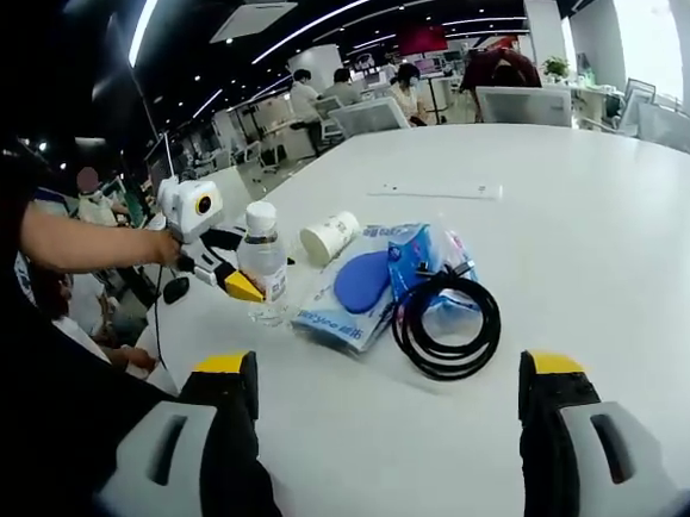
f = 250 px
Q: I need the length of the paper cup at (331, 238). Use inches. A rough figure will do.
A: Approximately 4 in
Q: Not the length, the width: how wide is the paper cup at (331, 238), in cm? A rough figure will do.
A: Approximately 6 cm
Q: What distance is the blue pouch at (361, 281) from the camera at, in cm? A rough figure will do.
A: Approximately 35 cm
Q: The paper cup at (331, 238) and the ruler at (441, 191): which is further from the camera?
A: The ruler
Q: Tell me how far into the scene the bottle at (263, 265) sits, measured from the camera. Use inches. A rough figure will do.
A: Approximately 10 in
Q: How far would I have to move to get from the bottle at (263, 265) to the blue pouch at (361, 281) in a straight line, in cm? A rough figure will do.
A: Approximately 14 cm
